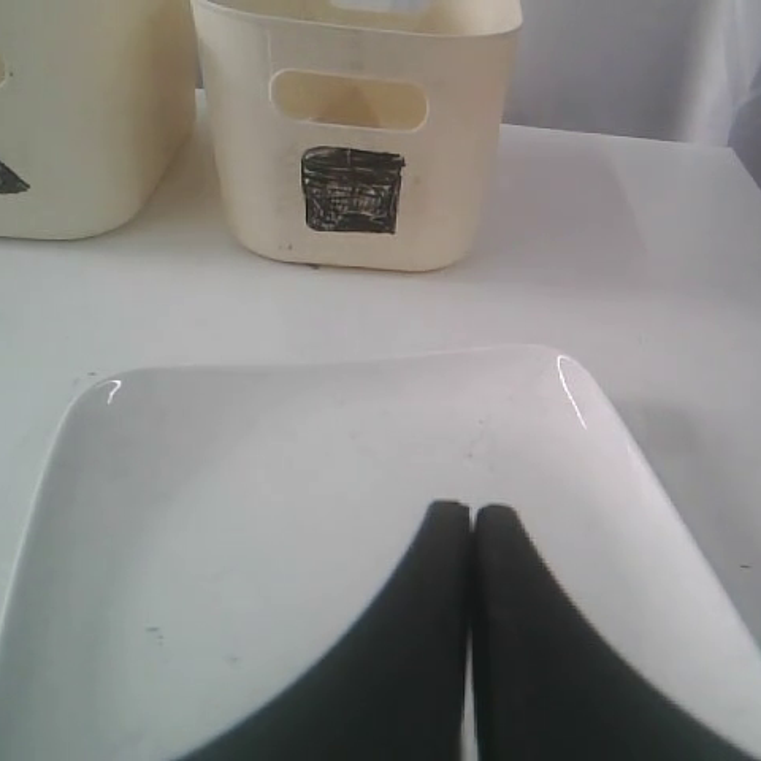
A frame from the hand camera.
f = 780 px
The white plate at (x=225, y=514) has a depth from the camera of 33.2cm.
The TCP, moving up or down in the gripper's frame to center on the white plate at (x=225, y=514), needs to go 10.9cm down.
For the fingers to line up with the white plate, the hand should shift 10.1cm left.
